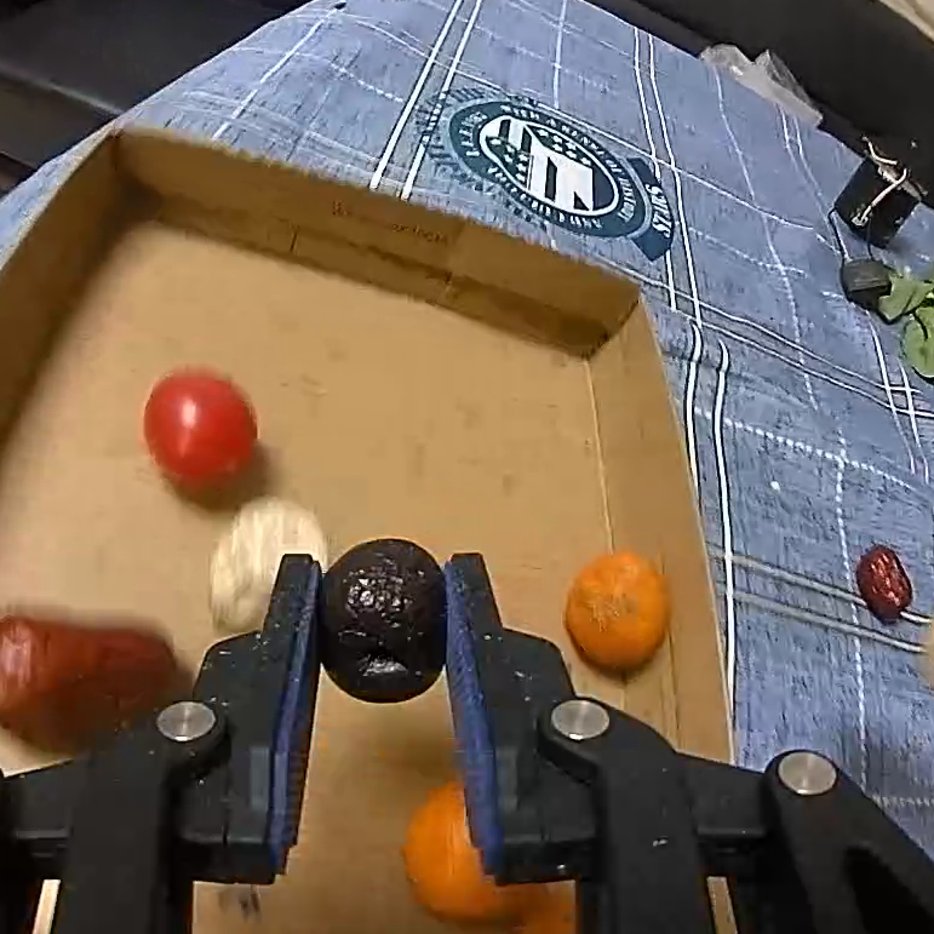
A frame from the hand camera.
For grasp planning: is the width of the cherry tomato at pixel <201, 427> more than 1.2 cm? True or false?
true
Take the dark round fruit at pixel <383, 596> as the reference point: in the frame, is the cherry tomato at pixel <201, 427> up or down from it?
up
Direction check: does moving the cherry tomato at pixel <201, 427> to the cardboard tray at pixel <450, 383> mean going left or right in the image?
right
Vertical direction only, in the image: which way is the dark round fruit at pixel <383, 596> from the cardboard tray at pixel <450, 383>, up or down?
down
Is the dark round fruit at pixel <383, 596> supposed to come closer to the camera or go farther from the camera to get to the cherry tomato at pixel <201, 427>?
farther
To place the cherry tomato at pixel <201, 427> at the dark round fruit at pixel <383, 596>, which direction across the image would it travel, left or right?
right
